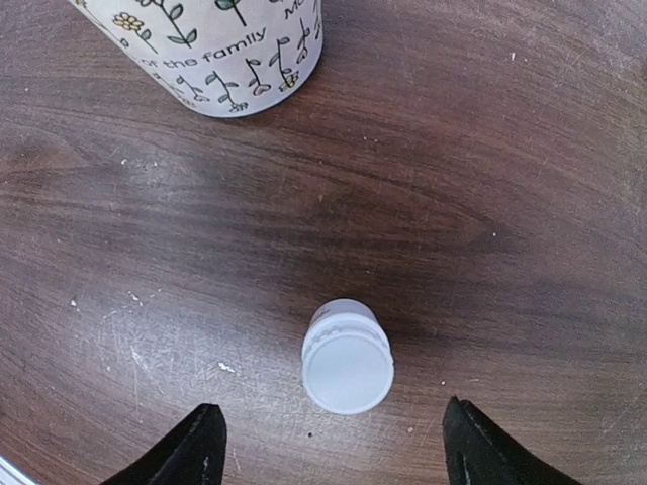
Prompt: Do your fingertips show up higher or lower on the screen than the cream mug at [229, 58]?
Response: lower

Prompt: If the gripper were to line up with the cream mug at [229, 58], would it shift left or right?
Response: left

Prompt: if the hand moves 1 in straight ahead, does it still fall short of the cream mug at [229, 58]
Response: yes

